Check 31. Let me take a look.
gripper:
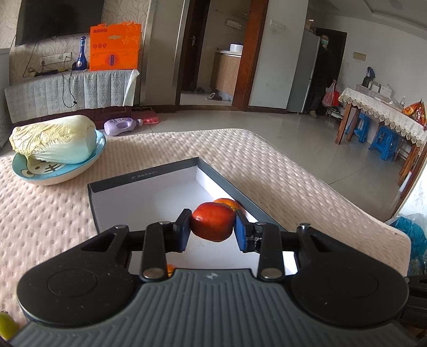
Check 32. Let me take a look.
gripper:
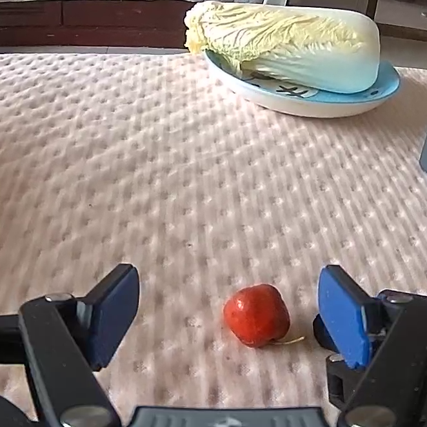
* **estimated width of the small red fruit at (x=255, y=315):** 31 mm.
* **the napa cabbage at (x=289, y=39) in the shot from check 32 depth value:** 449 mm.
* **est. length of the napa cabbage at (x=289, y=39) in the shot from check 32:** 196 mm.
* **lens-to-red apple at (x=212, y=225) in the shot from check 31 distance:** 128 mm.
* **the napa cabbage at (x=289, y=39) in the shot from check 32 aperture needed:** 78 mm.
